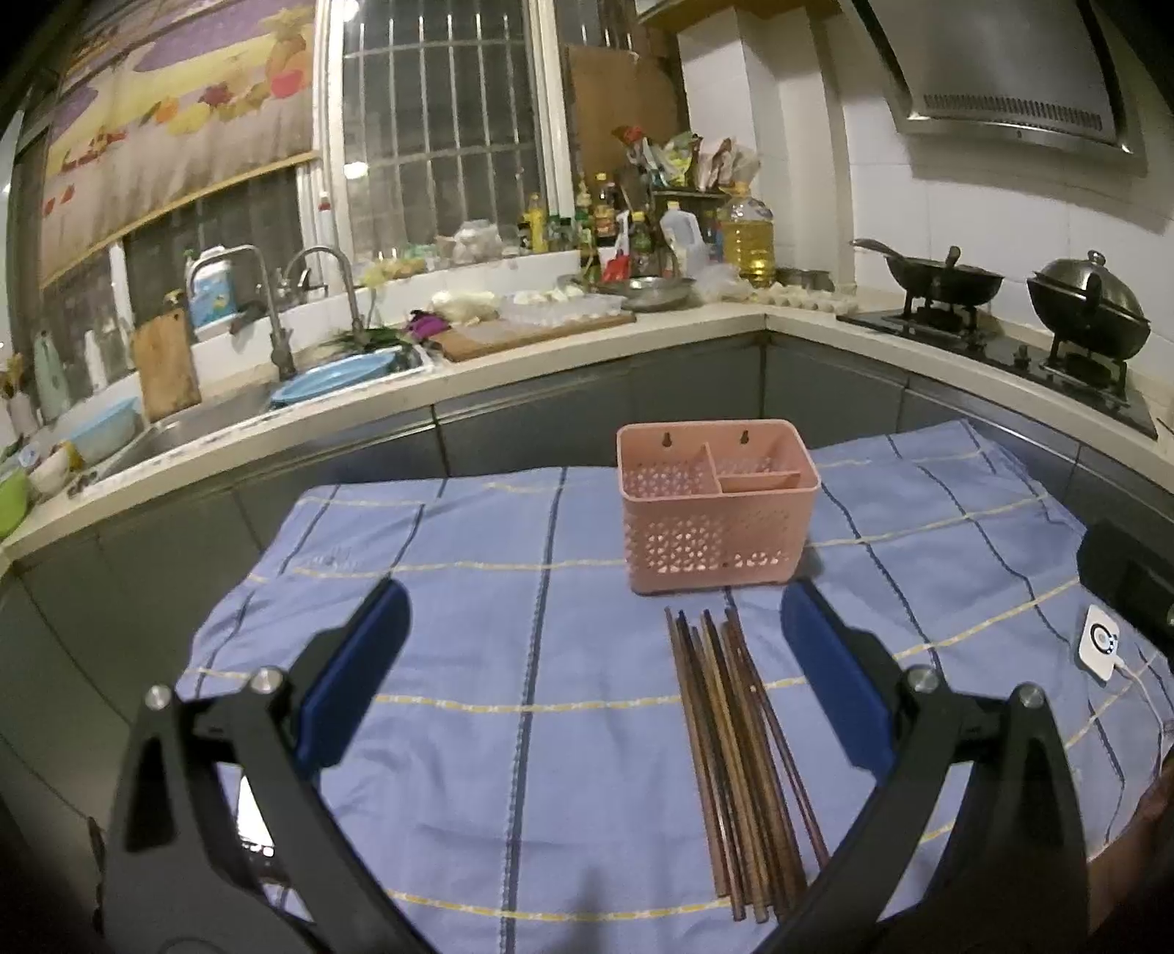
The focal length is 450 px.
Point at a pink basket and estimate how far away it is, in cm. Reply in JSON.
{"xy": [719, 498], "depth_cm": 33.0}
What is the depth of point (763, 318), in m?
0.953
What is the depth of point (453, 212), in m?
1.239
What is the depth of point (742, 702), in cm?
27.7
